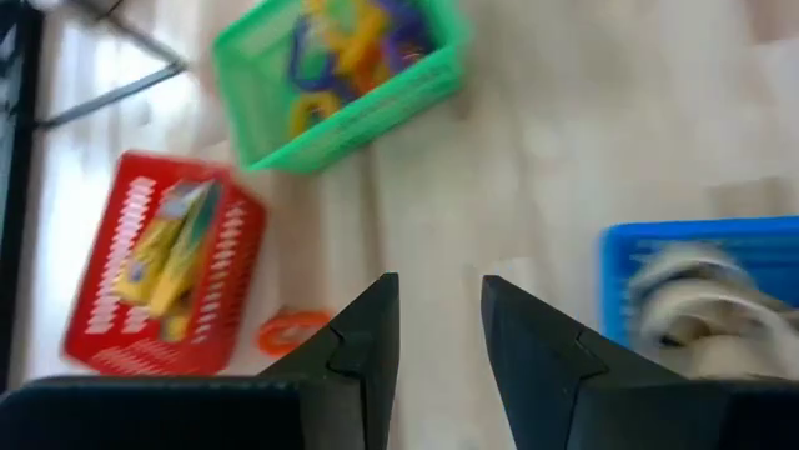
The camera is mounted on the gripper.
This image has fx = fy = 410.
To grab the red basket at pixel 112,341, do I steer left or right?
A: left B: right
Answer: A
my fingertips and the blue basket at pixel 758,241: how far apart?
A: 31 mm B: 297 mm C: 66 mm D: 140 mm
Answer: D
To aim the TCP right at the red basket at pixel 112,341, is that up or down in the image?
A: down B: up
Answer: A
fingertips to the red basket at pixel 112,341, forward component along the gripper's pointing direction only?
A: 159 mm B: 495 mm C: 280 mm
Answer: A
